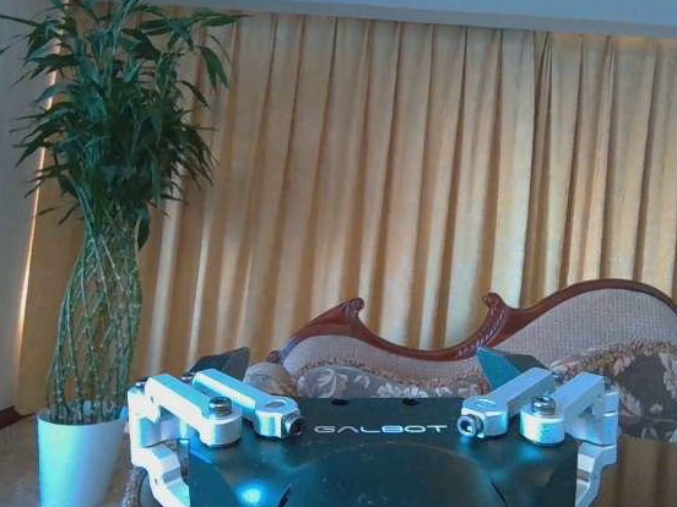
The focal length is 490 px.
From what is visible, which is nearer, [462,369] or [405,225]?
[462,369]

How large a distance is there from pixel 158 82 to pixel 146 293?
112.5cm

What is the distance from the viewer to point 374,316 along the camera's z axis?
252.5 centimetres

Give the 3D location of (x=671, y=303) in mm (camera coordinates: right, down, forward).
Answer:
(1346, 201, 1931)

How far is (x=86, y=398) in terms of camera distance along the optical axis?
2023mm

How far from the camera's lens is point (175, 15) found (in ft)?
8.348

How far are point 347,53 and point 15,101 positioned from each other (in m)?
1.704

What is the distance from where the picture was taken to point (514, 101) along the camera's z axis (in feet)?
8.188

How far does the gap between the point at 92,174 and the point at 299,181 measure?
1.041 m

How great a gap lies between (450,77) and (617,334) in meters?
1.499

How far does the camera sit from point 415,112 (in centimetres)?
253.4

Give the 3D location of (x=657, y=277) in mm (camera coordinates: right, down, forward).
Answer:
(1636, 122, 2447)

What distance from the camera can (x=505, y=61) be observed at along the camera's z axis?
2.509 meters

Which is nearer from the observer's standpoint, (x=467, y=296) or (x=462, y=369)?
(x=462, y=369)

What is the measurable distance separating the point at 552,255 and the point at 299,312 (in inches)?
53.16

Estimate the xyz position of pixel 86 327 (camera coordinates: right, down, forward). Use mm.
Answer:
(-1010, 297, 1930)

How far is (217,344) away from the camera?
2.542 metres

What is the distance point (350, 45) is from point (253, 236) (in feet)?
3.778

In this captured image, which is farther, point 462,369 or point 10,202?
point 10,202

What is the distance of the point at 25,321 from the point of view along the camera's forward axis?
2.595 meters

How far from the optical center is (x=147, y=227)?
6.979ft
